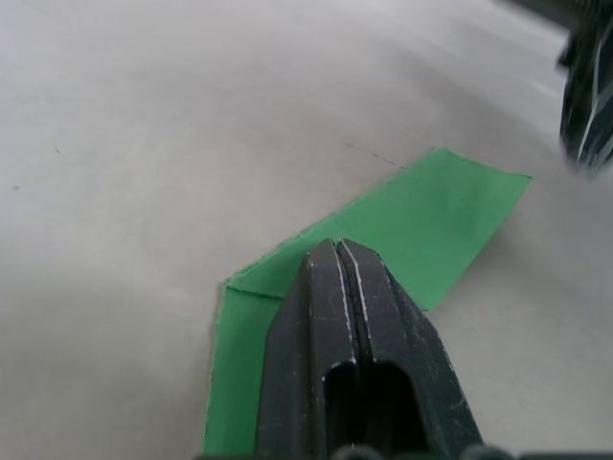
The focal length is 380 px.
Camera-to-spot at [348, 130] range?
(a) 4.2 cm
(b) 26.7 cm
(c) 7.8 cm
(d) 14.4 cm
d

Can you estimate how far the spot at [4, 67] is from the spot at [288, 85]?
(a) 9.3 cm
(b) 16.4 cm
a

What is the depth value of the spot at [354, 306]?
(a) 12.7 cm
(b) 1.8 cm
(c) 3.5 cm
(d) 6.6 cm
d

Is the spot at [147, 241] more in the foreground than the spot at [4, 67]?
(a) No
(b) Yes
b

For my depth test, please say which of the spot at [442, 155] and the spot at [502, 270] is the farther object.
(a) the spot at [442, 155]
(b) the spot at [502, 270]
a

